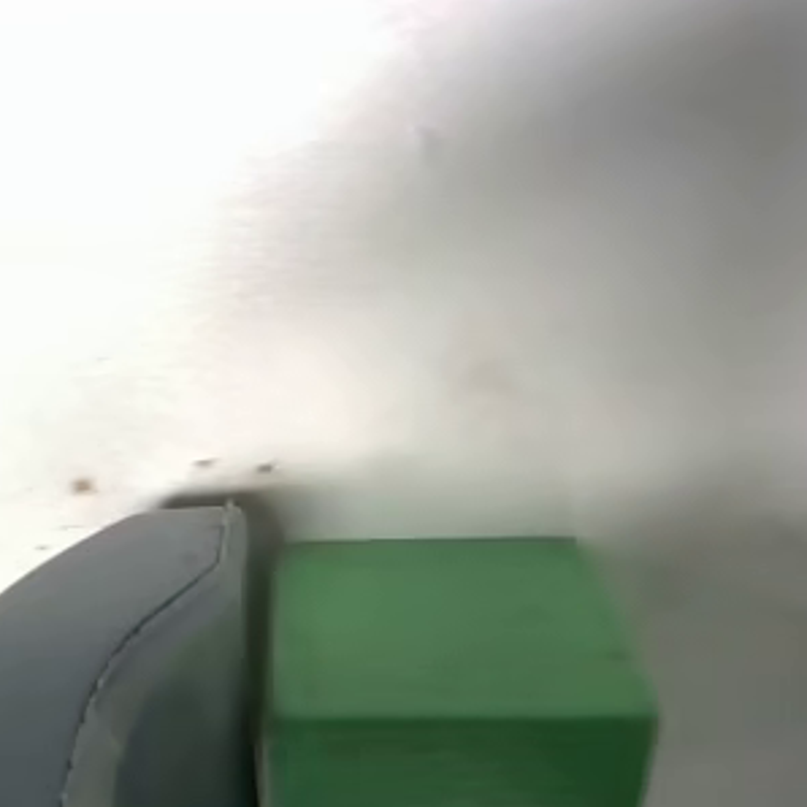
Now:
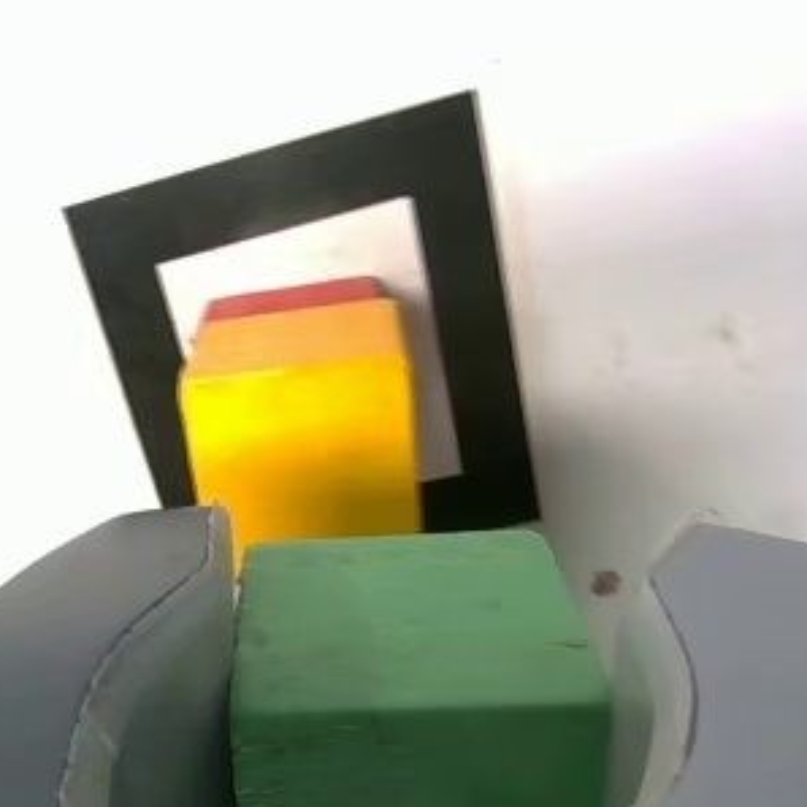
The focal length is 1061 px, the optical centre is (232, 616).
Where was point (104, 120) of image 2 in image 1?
out of view
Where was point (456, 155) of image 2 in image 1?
out of view
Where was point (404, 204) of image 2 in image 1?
out of view
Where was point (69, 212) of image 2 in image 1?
out of view
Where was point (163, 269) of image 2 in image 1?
out of view
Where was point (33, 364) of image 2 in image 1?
out of view
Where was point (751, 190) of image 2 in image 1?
out of view
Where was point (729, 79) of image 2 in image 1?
out of view
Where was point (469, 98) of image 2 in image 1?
out of view
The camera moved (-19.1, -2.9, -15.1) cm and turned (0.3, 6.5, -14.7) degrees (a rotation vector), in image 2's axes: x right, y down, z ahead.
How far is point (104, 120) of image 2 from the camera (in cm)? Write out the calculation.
Match in image 1: out of view, so can't triangulate
Depth: about 23.9 cm
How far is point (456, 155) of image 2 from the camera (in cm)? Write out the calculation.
Match in image 1: out of view, so can't triangulate
Depth: about 23.7 cm
